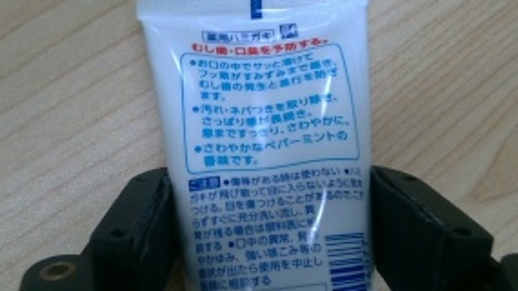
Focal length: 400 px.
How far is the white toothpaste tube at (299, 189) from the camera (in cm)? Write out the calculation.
Real size ≈ 4.2 cm
Endpoints: (175, 193), (369, 188)
Size in pixels = √((369 − 175)² + (193 − 188)²) = 194 px
Distance = focal length × real size ÷ size in pixels = 400 × 4.2 ÷ 194 = 8.7 cm
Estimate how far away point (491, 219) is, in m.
0.115
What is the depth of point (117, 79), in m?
0.110
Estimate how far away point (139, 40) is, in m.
0.110
